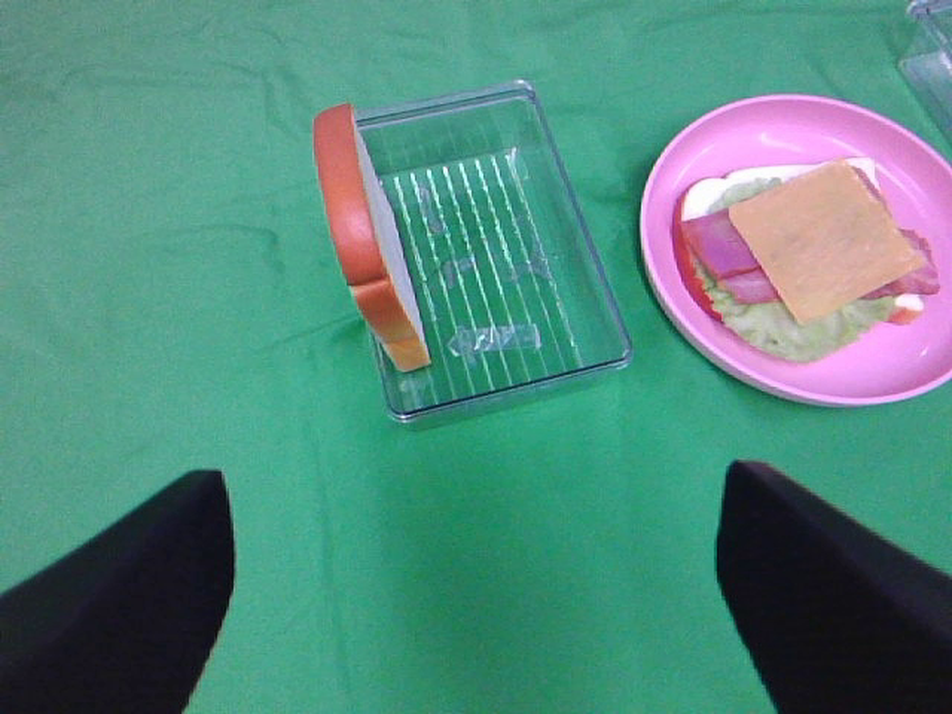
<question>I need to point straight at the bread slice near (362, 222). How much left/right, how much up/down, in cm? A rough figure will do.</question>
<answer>Left: 4 centimeters, then up: 0 centimeters.</answer>
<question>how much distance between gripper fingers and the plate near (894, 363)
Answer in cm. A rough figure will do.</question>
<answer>Around 40 centimeters.</answer>
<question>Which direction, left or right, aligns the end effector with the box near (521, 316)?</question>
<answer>Right.</answer>
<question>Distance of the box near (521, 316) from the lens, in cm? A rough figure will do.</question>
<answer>Around 45 centimeters.</answer>
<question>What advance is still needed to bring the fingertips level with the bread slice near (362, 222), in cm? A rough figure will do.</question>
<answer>Around 21 centimeters.</answer>
